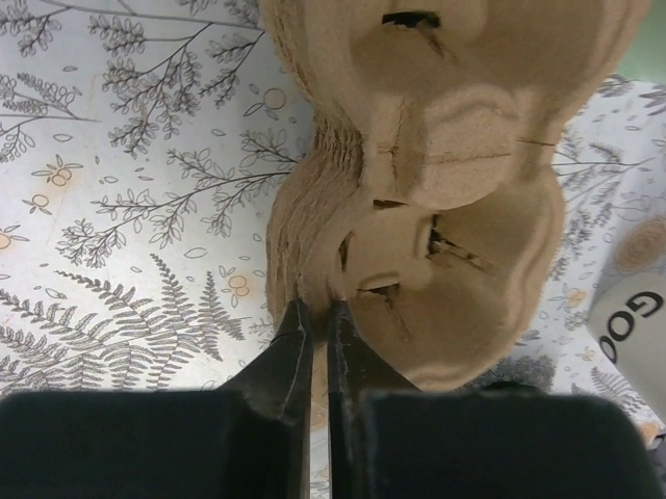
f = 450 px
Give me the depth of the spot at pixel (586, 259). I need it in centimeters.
Estimated at 28.3 centimeters.
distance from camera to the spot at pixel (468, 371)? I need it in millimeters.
About 175 millimeters from the camera.
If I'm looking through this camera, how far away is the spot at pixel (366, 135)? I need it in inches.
Around 4.8 inches.
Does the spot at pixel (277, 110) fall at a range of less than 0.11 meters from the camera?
No.
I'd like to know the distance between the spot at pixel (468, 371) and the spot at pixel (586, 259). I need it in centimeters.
Best guess: 15.7 centimeters.
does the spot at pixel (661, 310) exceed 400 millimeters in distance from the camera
No.
